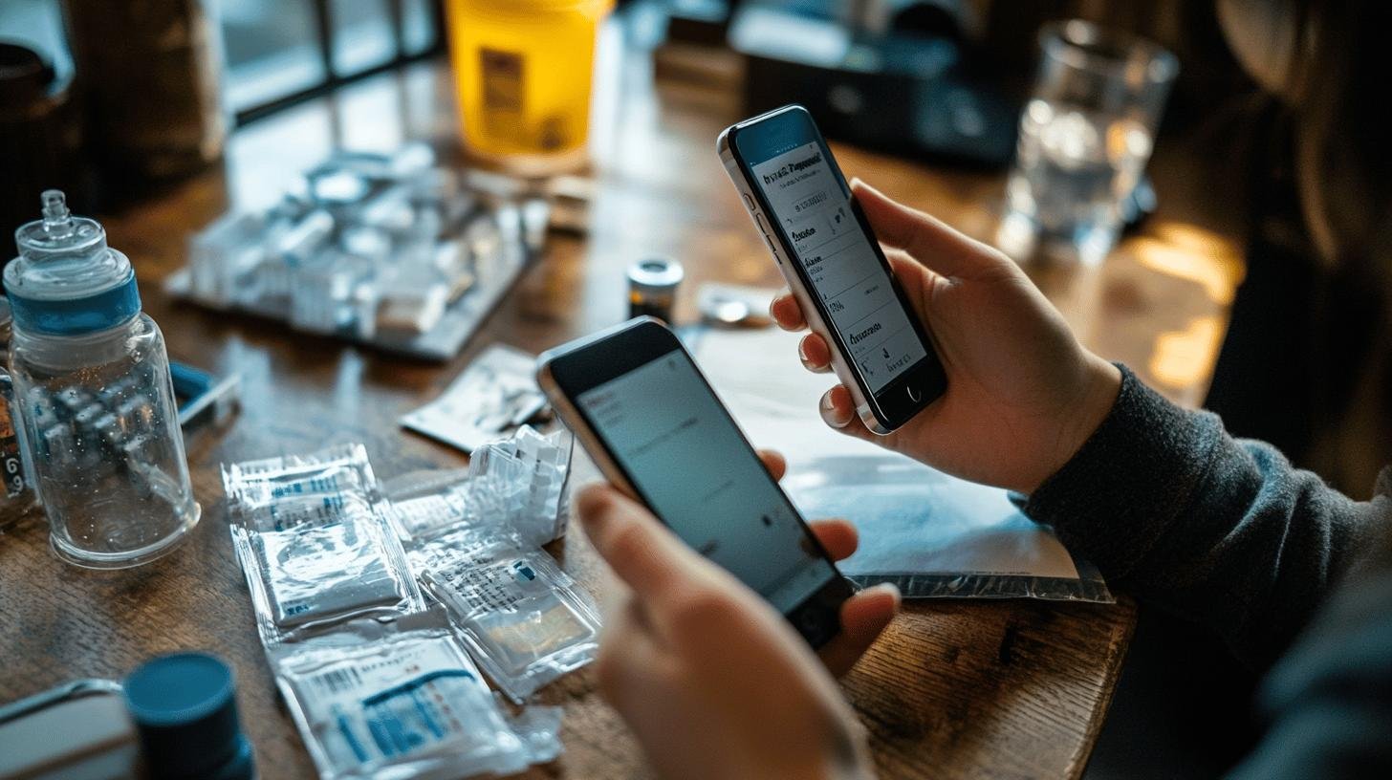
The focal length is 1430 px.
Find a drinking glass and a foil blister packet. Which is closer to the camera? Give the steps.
Drinking glass: pixel (1083, 140), depth ≈ 91.3 cm
Foil blister packet: pixel (501, 557), depth ≈ 55.1 cm
Depths: 55.1 < 91.3
Closer to the camera: foil blister packet
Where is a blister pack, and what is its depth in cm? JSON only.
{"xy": [316, 544], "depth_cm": 54.1}
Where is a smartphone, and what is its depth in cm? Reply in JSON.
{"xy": [690, 465], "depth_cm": 50.8}
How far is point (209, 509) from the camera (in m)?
0.57
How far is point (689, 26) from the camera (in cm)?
110.3
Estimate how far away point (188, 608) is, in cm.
52.2
